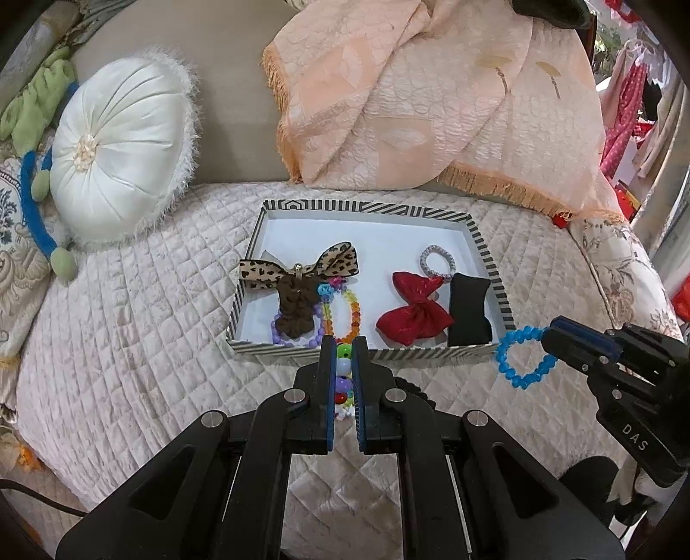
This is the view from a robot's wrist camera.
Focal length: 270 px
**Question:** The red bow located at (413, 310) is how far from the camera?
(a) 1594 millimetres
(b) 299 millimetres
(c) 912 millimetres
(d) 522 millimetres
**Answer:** b

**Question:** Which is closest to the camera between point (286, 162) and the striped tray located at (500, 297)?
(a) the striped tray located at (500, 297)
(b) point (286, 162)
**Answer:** a

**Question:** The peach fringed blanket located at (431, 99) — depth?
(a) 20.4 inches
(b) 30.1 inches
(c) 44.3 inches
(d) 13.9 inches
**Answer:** d

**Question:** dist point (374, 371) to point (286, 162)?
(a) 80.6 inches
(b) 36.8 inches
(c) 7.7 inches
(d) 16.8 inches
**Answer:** d

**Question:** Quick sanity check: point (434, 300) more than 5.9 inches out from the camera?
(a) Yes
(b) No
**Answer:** a

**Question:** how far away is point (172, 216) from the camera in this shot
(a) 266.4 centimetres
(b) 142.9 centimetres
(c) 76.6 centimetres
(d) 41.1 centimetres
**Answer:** d

